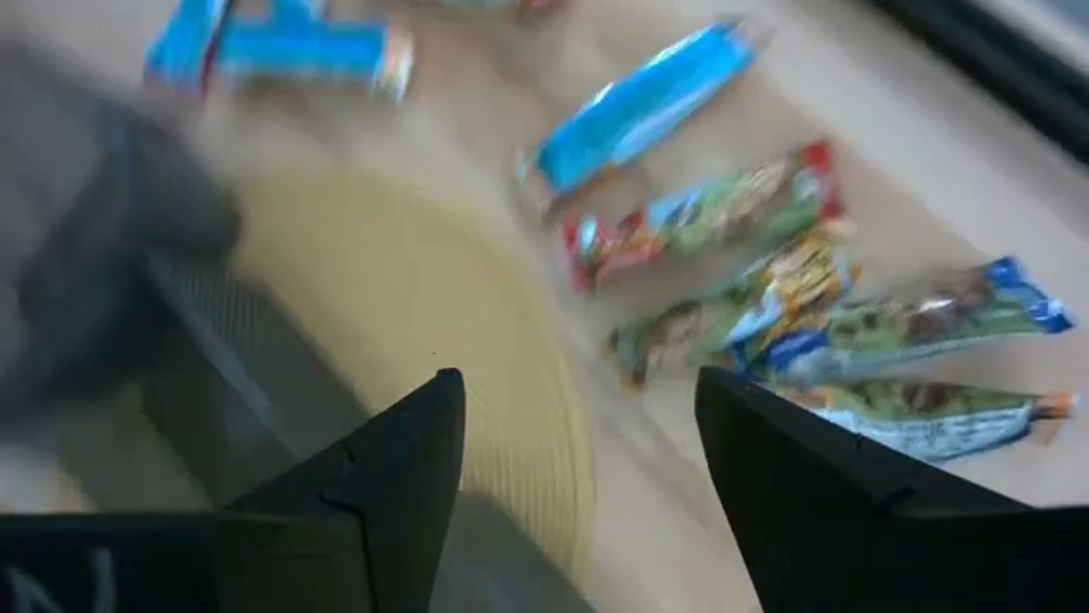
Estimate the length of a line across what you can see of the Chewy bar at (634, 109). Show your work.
True span ≈ 3.5 cm
Endpoints: (615, 82), (657, 140)
Span in the image = √((657 − 615)² + (140 − 82)²) = 72 px
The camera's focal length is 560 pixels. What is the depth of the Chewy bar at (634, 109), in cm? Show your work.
Distance from the camera = focal length × true span / span in the image = 560 × 3.5 / 72 = 27.2 cm
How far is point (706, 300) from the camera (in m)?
0.258
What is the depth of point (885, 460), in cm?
7.0
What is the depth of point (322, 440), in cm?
25.6
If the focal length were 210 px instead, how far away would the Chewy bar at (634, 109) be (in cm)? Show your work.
Distance from the camera = focal length × true span / span in the image = 210 × 3.5 / 72 = 10.2 cm
